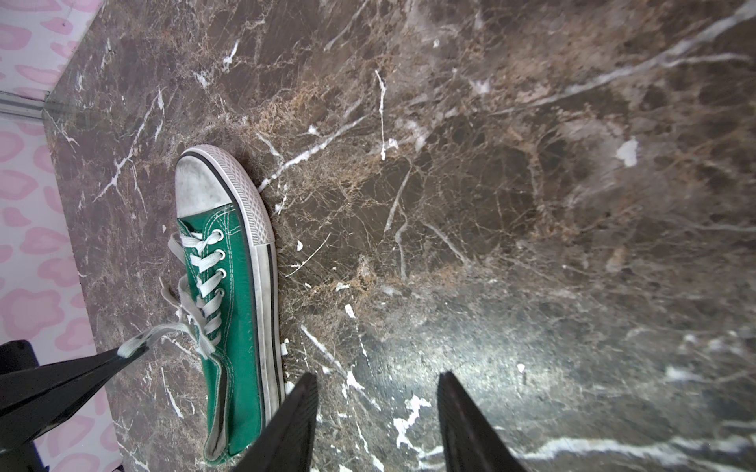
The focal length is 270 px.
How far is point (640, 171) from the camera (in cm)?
12.3
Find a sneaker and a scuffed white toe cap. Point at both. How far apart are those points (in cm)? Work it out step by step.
Sneaker: at (226, 303), depth ~ 24.0 cm
Scuffed white toe cap: at (201, 192), depth ~ 22.2 cm
Difference in the image plane ~ 9.2 cm
Depth difference = 24.0 - 22.2 = 1.8 cm
Total distance = sqrt(difference in the image plane**2 + depth difference**2) = sqrt(9.2**2 + 1.8**2) = 9.4 cm
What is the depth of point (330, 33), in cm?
19.1
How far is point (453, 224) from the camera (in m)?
0.17
